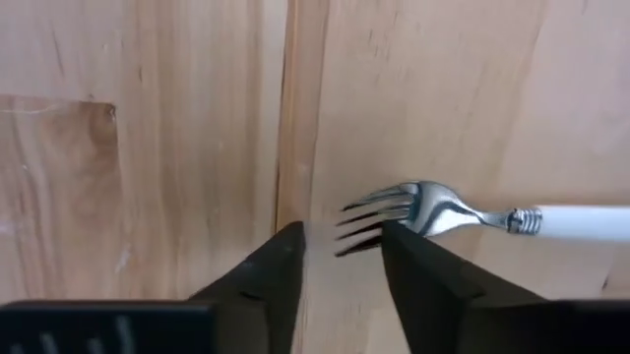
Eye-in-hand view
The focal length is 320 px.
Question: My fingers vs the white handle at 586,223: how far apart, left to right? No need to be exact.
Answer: Right: 10 centimeters.

